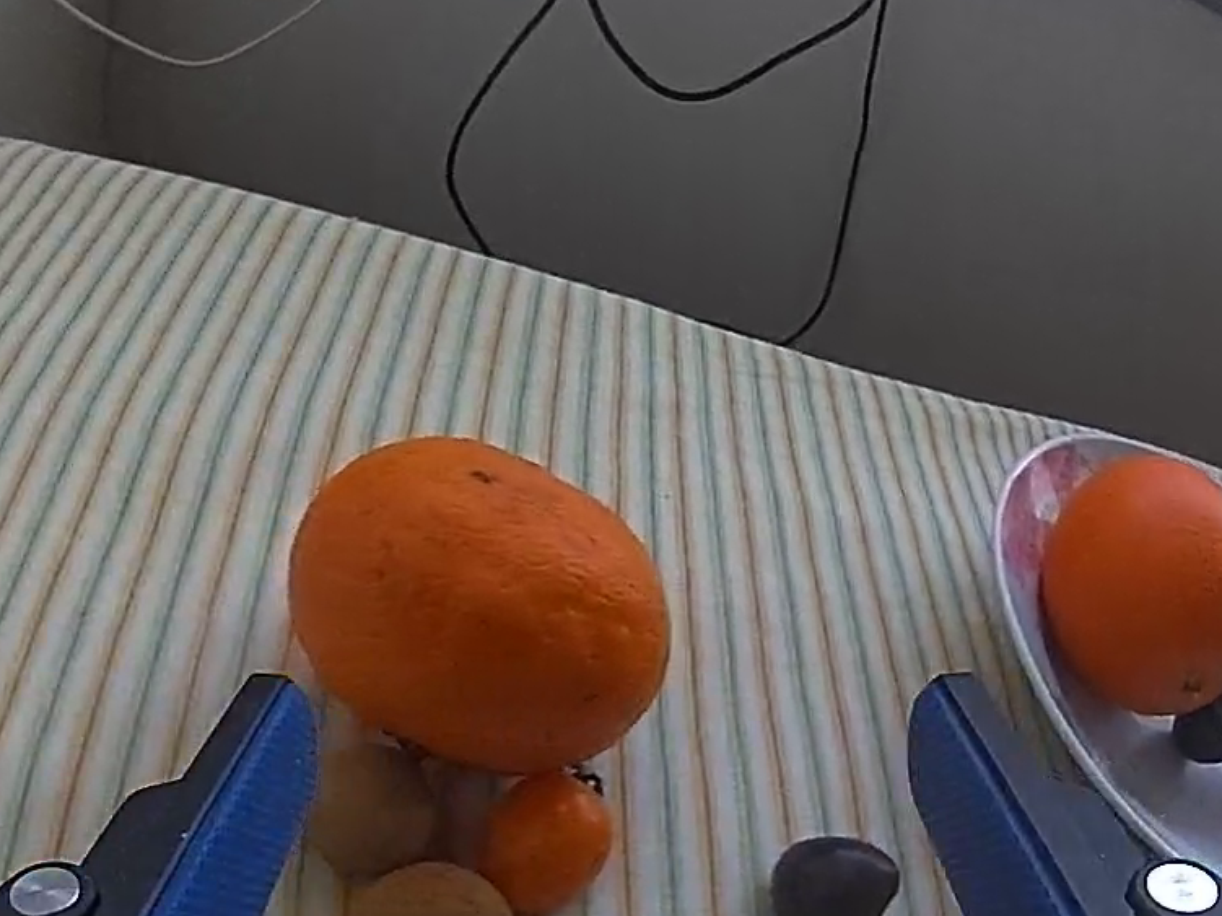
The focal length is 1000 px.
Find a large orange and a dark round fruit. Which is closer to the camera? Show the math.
Large orange: at (474, 604), depth: about 15.8 cm
Dark round fruit: at (837, 882), depth: about 18.2 cm
Depths: 15.8 < 18.2
Closer: large orange
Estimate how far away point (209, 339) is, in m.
0.261
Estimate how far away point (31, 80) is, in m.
0.396
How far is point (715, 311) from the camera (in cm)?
58.4
